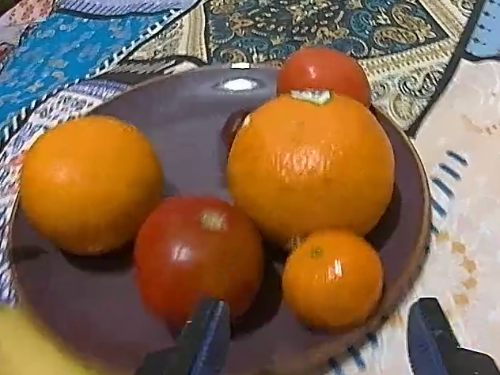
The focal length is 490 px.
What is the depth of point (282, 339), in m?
0.173
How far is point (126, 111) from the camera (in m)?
0.264
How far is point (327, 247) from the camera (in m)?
0.168
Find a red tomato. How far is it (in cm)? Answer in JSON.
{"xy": [198, 259], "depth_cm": 15.8}
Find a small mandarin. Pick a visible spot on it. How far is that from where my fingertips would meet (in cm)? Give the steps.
Where the fingertips would meet: pixel (318, 328), depth ≈ 12.9 cm
Small mandarin: pixel (333, 279), depth ≈ 16.1 cm
Ahead = object depth − fingertip depth = 16.1 − 12.9 = 3.2 cm
Right of the fingertips ≈ 0.5 cm
Down from the fingertips ≈ -0.8 cm
Total distance = √(ahead² + right² + down²) = √(3.2² + 0.5² + (-0.8)²) = 3.3 cm
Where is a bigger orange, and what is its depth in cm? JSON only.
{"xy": [311, 176], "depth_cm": 17.6}
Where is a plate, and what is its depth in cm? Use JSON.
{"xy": [412, 216], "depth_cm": 20.3}
